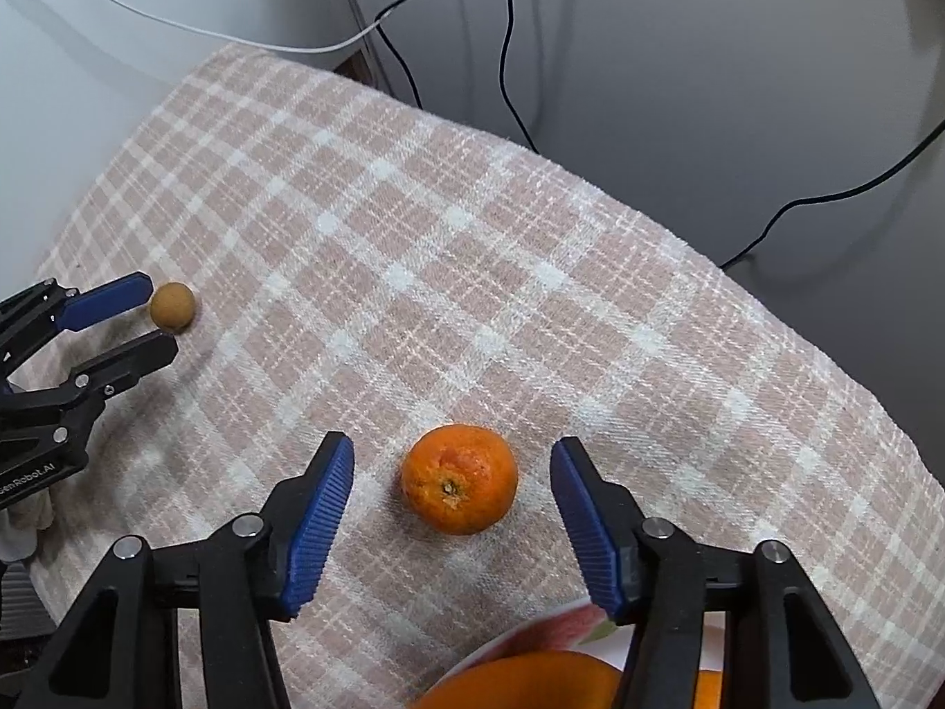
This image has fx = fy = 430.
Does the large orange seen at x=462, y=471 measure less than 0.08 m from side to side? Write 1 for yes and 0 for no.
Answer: 1
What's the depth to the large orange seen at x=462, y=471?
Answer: 0.125 m
